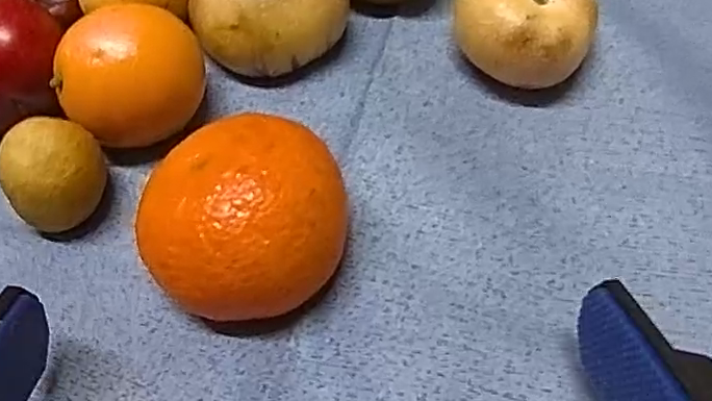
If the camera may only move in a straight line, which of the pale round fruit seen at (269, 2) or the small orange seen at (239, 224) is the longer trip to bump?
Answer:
the pale round fruit
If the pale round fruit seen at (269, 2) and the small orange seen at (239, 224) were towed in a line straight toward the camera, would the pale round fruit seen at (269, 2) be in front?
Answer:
no
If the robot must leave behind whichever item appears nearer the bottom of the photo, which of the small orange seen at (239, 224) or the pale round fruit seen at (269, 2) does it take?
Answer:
the pale round fruit
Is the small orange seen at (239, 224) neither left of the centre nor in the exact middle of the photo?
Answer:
no
